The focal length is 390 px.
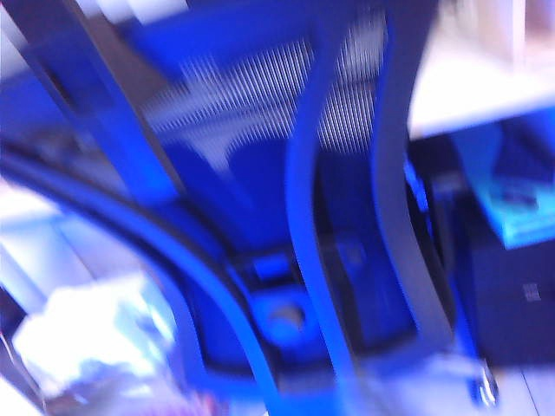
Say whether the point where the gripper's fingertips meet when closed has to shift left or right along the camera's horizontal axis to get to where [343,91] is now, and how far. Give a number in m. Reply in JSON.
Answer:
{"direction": "right", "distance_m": 0.072}

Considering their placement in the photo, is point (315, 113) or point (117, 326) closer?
point (315, 113)

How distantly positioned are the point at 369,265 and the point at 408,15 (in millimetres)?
344

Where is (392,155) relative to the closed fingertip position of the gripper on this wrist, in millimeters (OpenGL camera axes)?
(131, 94, -342)

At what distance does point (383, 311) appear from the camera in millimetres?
614

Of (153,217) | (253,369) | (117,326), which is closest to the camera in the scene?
(153,217)

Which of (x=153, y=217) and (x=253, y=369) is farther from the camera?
(x=253, y=369)

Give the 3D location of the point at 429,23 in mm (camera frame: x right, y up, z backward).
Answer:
(126, 157, -339)

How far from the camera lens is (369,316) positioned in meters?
0.62

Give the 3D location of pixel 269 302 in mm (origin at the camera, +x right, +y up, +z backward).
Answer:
(-19, -136, -556)

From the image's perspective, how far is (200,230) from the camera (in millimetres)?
522

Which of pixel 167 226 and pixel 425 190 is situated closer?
pixel 167 226

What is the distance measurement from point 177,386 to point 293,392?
0.43 metres

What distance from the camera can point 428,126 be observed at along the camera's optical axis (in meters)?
0.62

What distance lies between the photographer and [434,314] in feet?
1.94

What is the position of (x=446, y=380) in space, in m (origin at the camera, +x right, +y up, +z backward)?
(0.405, -0.431, -0.980)

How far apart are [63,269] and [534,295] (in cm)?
113.0

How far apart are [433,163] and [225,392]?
1.719ft

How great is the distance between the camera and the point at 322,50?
333 millimetres

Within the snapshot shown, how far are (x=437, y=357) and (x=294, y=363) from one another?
0.22m

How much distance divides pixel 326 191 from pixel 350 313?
220mm

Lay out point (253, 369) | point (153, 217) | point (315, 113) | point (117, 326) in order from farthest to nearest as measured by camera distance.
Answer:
point (117, 326) > point (253, 369) > point (153, 217) > point (315, 113)

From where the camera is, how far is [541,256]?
0.74 m

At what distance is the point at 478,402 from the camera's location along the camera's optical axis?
91.2 centimetres

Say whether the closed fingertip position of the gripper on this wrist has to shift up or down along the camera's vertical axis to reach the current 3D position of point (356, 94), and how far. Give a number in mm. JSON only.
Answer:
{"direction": "up", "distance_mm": 153}

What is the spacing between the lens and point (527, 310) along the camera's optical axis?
2.696ft

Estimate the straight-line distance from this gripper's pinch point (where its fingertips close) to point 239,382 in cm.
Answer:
62.4
